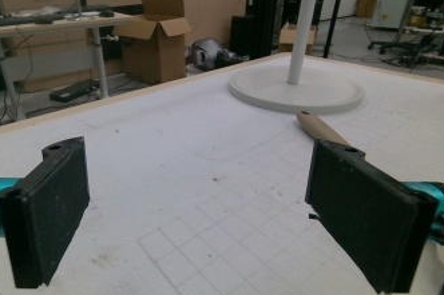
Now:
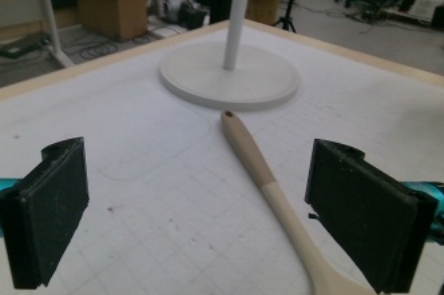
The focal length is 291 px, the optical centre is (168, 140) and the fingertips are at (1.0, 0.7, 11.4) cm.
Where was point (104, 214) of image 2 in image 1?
[211, 182]
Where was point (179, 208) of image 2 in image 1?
[278, 180]
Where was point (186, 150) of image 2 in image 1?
[270, 140]
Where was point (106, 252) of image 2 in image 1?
[221, 208]
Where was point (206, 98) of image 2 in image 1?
[279, 103]
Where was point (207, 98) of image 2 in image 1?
[280, 103]
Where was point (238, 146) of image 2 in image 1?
[320, 135]
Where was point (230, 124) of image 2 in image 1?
[308, 120]
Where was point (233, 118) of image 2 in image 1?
[310, 115]
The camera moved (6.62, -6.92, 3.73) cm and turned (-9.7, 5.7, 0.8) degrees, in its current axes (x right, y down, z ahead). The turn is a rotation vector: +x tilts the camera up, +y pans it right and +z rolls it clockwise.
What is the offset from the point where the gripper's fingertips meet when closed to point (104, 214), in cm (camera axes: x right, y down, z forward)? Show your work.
Same point in image 1: (211, 182)
Lens distortion: small
Without the rotation = (211, 182) rotated by (9.7, -5.7, -0.8) degrees = (182, 132)
Shift in y = 132 - 214 = -82 px
Pixels from centre = 132 - 140 = -8 px
Depth = (focal length * move down - pixels from centre * move ahead) / shift = (291 * (-6.92) - (-8) * 3.73) / (-82) = (-2013.72 - (-29.84)) / (-82) = -1983.88 / (-82) = 24.2 cm
Right of the camera = (x - centre x) * depth / focal length = (104 - 168) * 24.2 / 291 = -5.3 cm
Down from the camera = (y - centre y) * depth / focal length = (214 - 140) * 24.2 / 291 = 6.2 cm
Offset = (right, down, depth) - fingertips = (-5.3, 6.2, 24.2) - (1.0, 0.7, 11.4) = (-6.3, 5.5, 12.8) cm
Between the fingers? no
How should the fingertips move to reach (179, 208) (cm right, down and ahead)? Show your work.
Same point in image 1: (278, 180)
Lens distortion: small
Without the rotation = (278, 180) rotated by (9.7, -5.7, -0.8) degrees = (245, 129)
Shift in y = 129 - 208 = -79 px
Pixels from centre = 129 - 140 = -11 px
Depth = (focal length * move down - pixels from centre * move ahead) / shift = (291 * (-6.92) - (-11) * 3.73) / (-79) = (-2013.72 - (-41.03)) / (-79) = -1972.69 / (-79) = 25.0 cm
Right of the camera = (x - centre x) * depth / focal length = (179 - 168) * 25.0 / 291 = 0.9 cm
Down from the camera = (y - centre y) * depth / focal length = (208 - 140) * 25.0 / 291 = 5.8 cm
Offset = (right, down, depth) - fingertips = (0.9, 5.8, 25.0) - (1.0, 0.7, 11.4) = (-0.1, 5.1, 13.6) cm
Between the fingers? no
